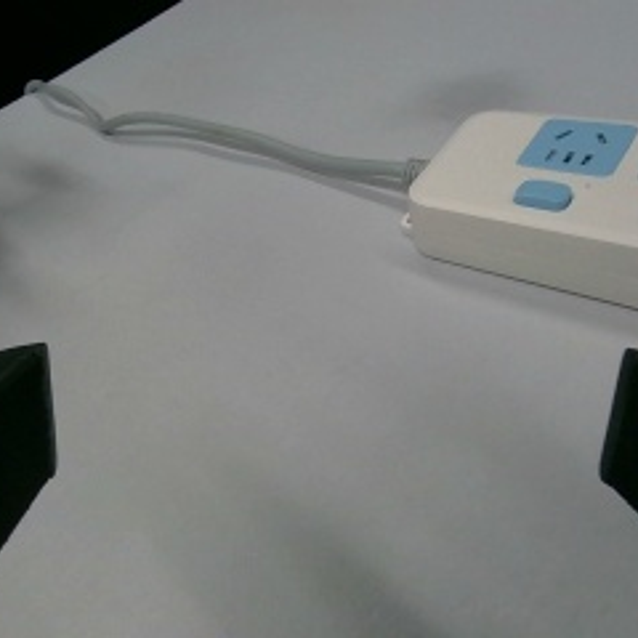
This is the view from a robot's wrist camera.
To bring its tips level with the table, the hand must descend 8 cm.
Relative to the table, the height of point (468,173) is 3 cm.
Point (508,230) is 2 cm above the table.
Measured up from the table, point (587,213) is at 3 cm.
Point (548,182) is 3 cm above the table.
